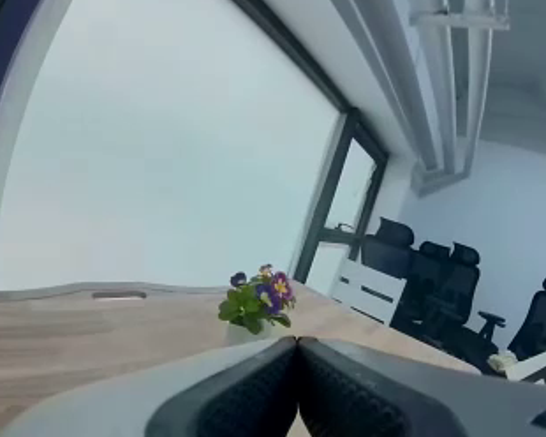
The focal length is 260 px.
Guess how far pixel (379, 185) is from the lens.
About 7.8 ft
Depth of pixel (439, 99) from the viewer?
About 4.8 ft
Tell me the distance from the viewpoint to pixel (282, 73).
About 3.9 ft
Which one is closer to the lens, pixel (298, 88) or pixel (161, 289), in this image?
Pixel (161, 289)
